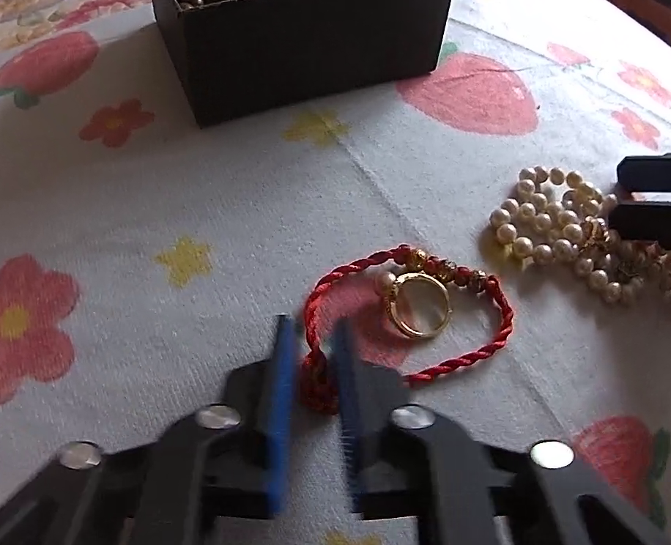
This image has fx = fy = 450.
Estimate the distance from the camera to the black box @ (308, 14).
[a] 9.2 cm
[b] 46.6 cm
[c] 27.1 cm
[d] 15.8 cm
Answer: d
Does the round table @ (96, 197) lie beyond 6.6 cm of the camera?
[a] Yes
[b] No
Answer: a
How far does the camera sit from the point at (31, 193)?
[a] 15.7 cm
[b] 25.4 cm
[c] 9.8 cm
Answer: a
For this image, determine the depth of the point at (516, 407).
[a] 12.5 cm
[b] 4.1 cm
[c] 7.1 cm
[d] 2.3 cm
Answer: a
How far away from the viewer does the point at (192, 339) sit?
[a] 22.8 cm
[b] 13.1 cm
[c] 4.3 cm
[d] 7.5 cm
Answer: b
